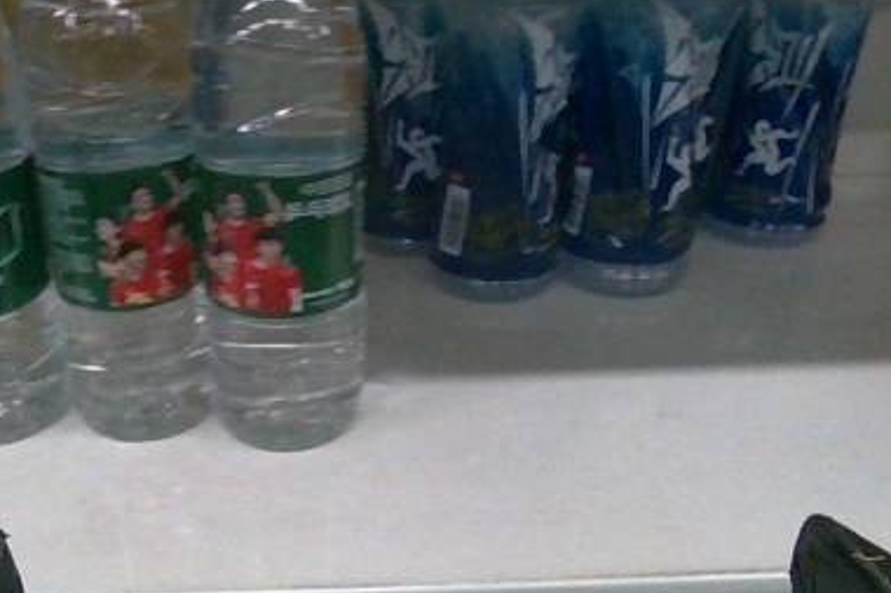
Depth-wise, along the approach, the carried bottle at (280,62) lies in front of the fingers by 9.6 inches.
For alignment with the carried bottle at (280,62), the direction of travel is left.
